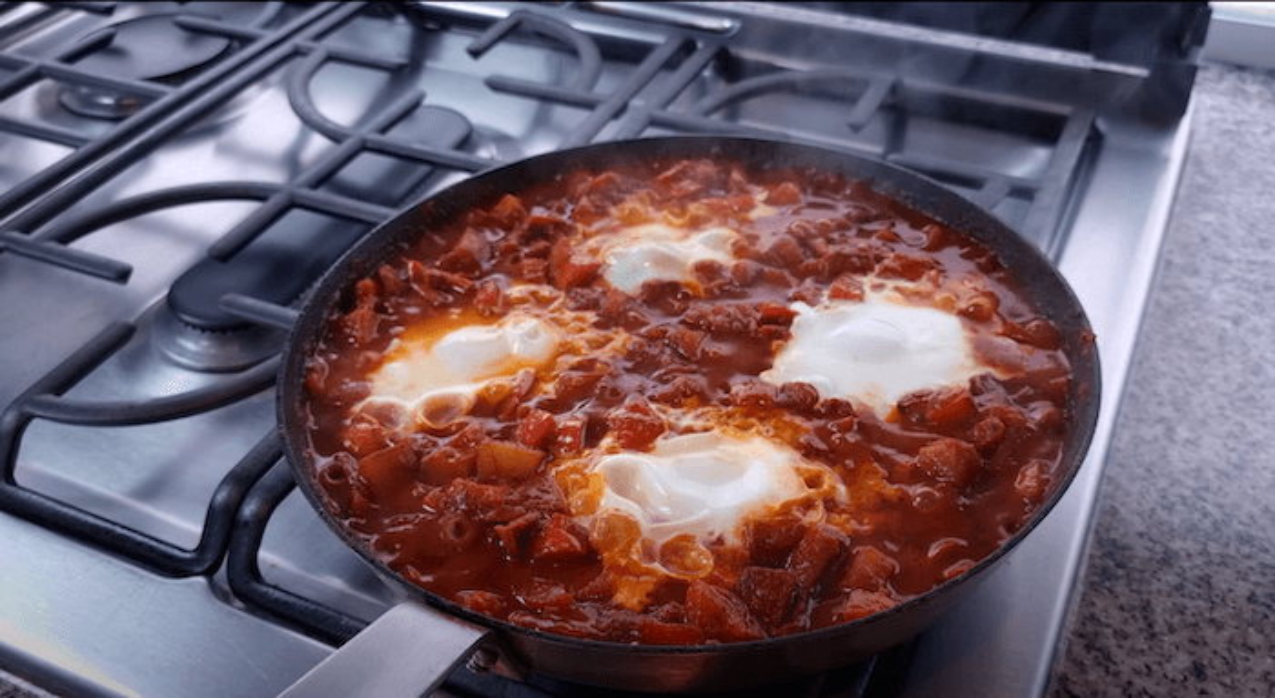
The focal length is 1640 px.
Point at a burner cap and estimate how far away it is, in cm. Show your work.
Location: (141, 62)
Endpoints: (61, 101), (228, 39)
Apparent size = sqrt((228 - 61)**2 + (101 - 39)**2) = 178 px
Real size ~ 8.8 cm
Depth = focal length * real size / apparent size = 1640 * 8.8 / 178 = 81.1 cm
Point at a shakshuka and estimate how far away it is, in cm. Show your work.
Location: (687, 405)
Endpoints: (310, 416), (1064, 394)
Apparent size = sqrt((1064 - 310)**2 + (416 - 394)**2) = 754 px
Real size ~ 26.5 cm
Depth = focal length * real size / apparent size = 1640 * 26.5 / 754 = 57.6 cm
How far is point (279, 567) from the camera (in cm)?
56.3
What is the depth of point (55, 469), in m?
0.602
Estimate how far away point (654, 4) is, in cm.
82.9
